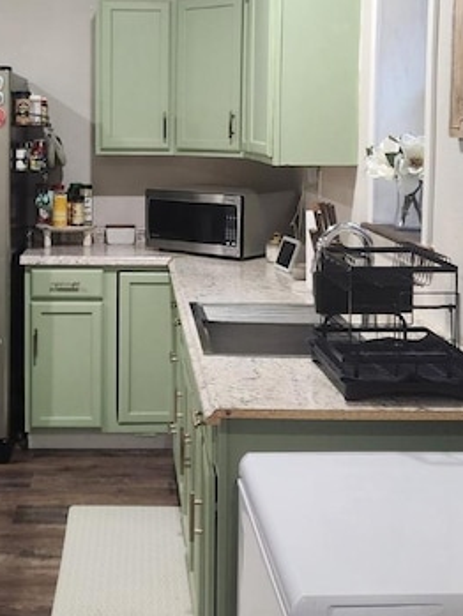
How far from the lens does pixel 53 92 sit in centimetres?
476

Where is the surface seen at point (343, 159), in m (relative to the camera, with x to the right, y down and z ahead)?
(0.42, -0.56, 3.55)

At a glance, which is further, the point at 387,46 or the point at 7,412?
the point at 7,412

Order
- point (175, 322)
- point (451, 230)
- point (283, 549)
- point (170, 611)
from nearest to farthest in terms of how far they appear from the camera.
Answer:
point (283, 549), point (451, 230), point (170, 611), point (175, 322)

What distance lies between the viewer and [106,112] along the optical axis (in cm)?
455

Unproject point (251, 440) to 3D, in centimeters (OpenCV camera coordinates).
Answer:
(4, 29, 215)

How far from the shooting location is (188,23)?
4.41 metres

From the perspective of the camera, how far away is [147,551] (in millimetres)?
3426

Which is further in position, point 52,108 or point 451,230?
point 52,108

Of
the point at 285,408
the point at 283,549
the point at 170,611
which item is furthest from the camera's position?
the point at 170,611

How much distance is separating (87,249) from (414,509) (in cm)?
315

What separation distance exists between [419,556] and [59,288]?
302cm

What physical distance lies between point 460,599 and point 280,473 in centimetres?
49

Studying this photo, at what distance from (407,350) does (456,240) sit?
36 cm

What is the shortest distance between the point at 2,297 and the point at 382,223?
1818 millimetres

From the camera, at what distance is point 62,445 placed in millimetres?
4503

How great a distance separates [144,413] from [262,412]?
2391 mm

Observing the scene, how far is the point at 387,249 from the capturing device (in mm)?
2355

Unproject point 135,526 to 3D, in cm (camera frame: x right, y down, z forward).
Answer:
(-37, 82, 364)

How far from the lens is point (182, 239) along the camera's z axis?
4.60 metres

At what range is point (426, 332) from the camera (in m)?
2.42

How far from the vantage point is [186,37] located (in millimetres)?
4429
